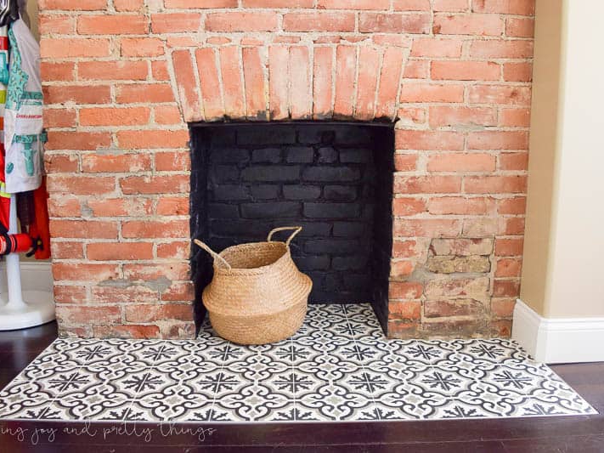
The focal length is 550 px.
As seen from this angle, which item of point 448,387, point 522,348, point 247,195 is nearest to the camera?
point 448,387

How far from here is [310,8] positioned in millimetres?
2152

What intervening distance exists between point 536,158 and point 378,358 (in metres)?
1.03

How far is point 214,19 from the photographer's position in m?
2.16

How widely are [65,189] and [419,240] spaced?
1.50 m

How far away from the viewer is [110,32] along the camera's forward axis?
2184mm

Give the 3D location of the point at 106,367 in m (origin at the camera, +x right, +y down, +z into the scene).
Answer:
(-0.75, 0.54, 2.10)

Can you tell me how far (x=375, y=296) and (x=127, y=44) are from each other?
5.28ft

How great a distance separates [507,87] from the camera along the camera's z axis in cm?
224

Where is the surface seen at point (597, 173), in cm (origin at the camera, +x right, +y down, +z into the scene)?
(112, -20, 206)

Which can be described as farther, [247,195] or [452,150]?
[247,195]

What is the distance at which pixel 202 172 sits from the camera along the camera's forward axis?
8.55 ft

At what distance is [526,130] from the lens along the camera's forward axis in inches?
89.1

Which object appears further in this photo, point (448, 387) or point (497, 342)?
point (497, 342)

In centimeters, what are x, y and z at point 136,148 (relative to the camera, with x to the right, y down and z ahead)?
(-68, -32, 226)

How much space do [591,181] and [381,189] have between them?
0.90m

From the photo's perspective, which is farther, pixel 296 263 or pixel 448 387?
pixel 296 263

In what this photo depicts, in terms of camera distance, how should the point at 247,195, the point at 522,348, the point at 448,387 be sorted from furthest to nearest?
the point at 247,195 > the point at 522,348 > the point at 448,387

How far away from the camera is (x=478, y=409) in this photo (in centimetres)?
179

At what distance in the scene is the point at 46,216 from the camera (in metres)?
2.66

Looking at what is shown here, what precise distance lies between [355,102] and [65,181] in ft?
4.09

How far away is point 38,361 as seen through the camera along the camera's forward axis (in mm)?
2163

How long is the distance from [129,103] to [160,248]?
0.61m
